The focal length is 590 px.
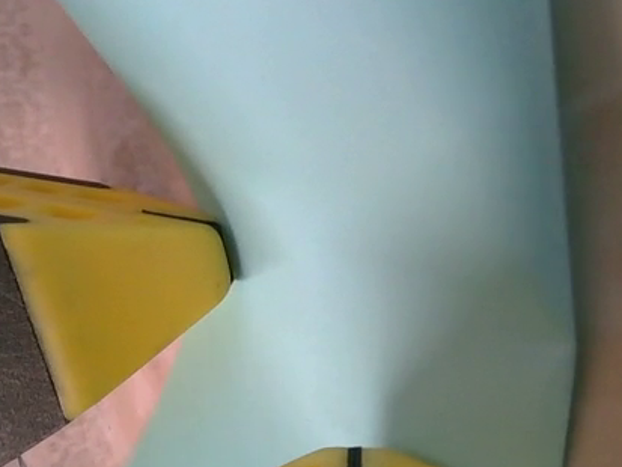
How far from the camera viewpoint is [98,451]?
0.980ft

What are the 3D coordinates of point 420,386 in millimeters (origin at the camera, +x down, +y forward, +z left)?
(21, 82, -15)

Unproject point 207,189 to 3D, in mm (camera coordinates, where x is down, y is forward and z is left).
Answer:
(-10, 131, 22)

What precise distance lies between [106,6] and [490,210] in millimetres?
134

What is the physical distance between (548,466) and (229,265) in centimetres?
7.9

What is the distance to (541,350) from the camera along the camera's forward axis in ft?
0.21

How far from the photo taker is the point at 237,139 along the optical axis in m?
0.11

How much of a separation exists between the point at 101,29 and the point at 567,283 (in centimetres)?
15.1

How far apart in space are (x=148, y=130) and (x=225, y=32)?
0.171ft

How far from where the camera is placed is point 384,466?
3.18 inches

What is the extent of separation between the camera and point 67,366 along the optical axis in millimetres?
101

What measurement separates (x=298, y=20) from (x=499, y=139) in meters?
0.04

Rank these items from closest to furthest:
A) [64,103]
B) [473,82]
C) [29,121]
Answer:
[473,82], [64,103], [29,121]

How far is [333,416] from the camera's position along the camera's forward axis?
0.10 m

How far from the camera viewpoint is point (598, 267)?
58 millimetres

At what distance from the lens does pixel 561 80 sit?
5.7 centimetres

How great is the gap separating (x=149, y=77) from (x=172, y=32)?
0.062 ft

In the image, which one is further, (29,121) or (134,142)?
(29,121)

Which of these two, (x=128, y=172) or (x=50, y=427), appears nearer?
(x=50, y=427)

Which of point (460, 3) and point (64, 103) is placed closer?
point (460, 3)

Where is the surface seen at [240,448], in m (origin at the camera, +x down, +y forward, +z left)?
(0.052, 0.144, 0.017)

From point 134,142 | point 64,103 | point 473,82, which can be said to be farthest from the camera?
point 64,103

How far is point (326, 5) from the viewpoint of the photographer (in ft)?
0.28
